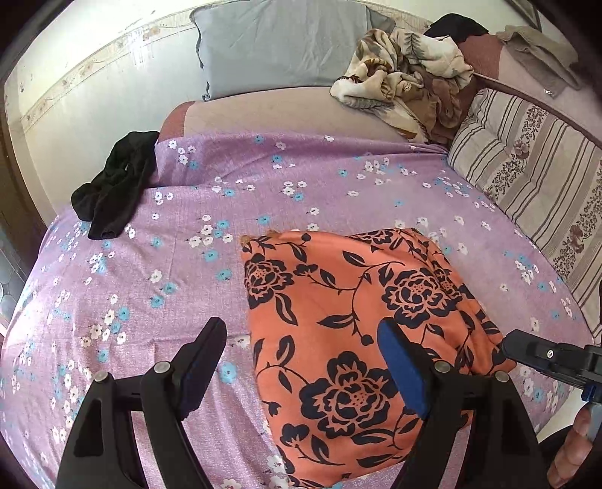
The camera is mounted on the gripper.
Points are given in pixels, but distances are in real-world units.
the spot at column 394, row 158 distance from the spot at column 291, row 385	580 millimeters
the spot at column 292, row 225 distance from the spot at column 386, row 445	334 millimeters
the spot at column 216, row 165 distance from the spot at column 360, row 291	466 millimeters
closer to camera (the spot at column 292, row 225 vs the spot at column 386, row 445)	the spot at column 386, row 445
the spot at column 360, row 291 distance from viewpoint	225 millimeters
